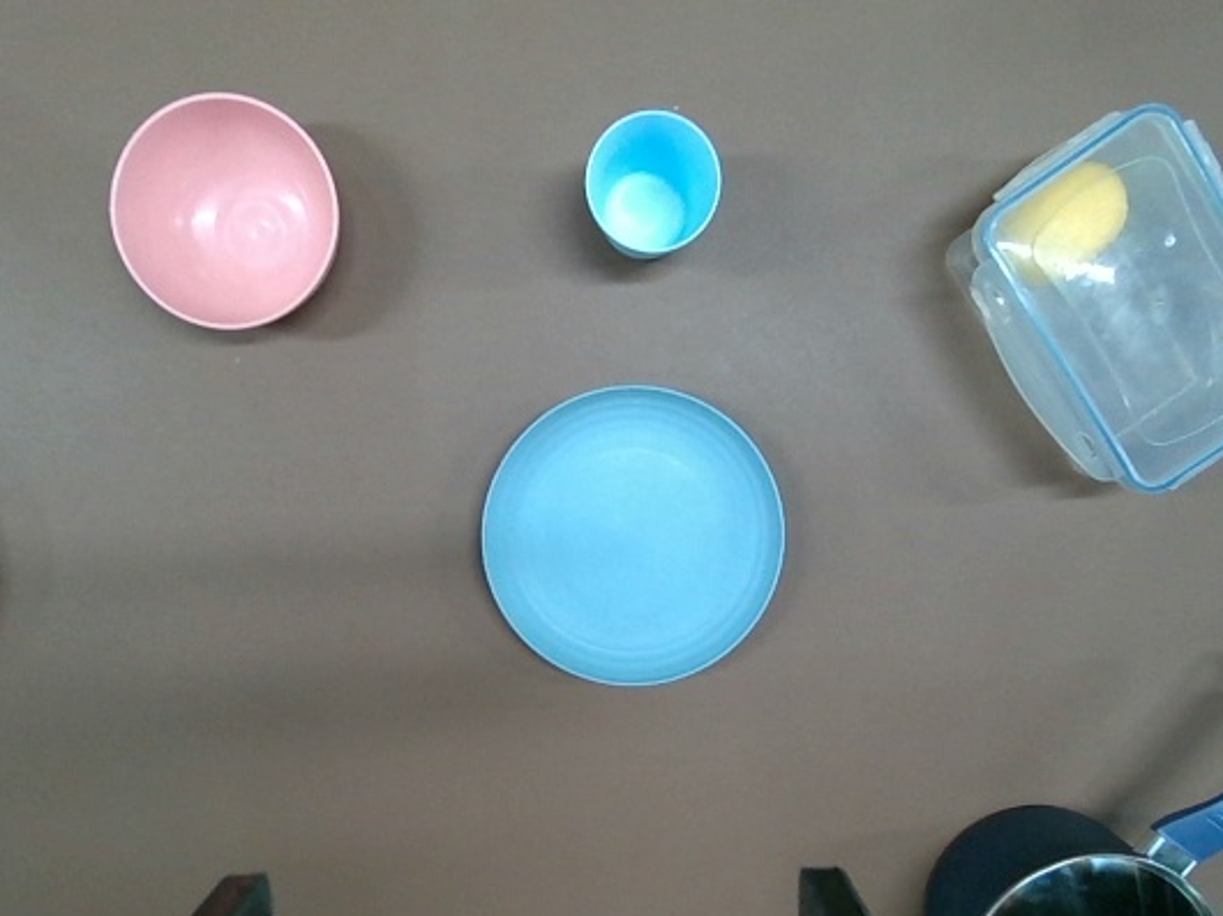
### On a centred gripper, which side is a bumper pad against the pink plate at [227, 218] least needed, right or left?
Right

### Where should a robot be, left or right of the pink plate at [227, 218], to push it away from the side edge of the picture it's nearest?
Left

